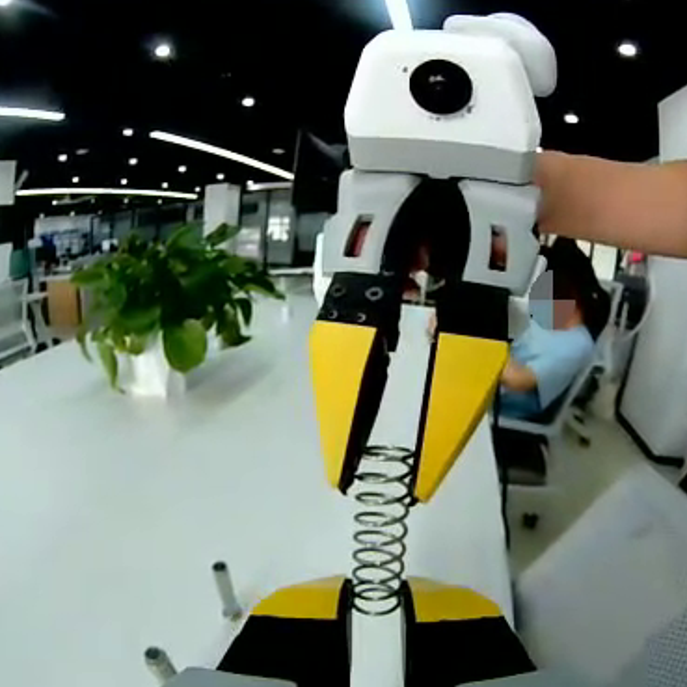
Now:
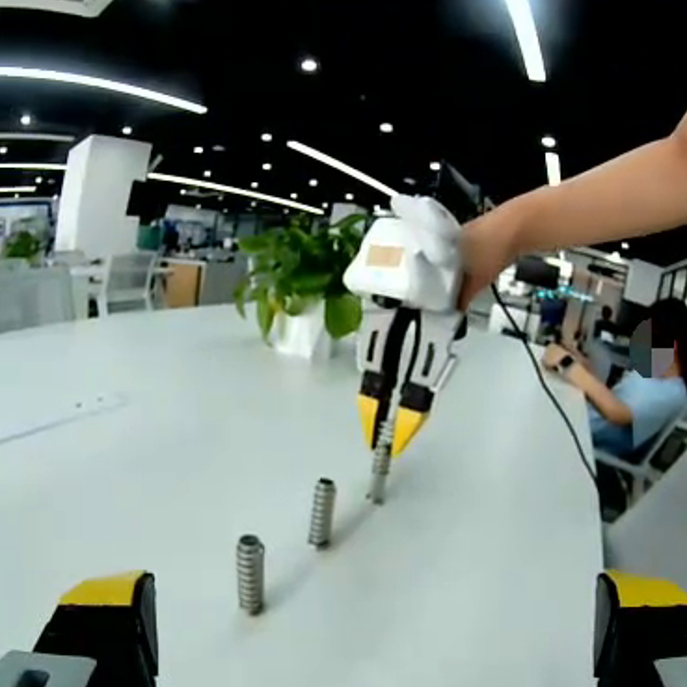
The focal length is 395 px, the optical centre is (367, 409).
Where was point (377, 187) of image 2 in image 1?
[246, 162]
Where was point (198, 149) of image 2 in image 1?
[62, 157]
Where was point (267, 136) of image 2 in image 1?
[128, 131]
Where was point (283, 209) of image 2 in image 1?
[157, 200]
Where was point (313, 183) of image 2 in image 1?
[182, 169]
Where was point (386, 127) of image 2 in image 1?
[248, 101]
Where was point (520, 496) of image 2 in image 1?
[406, 556]
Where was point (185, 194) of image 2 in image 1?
[57, 204]
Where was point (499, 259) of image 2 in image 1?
moved
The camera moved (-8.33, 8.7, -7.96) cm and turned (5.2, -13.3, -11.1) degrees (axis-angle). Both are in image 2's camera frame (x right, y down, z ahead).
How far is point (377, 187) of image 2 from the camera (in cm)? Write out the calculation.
In image 1: (246, 162)
Lens distortion: too large to triangulate
Depth by eye ≈ 555.3 cm
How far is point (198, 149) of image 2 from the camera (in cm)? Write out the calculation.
In image 1: (62, 157)
Lens distortion: too large to triangulate
Depth by eye ≈ 490.5 cm
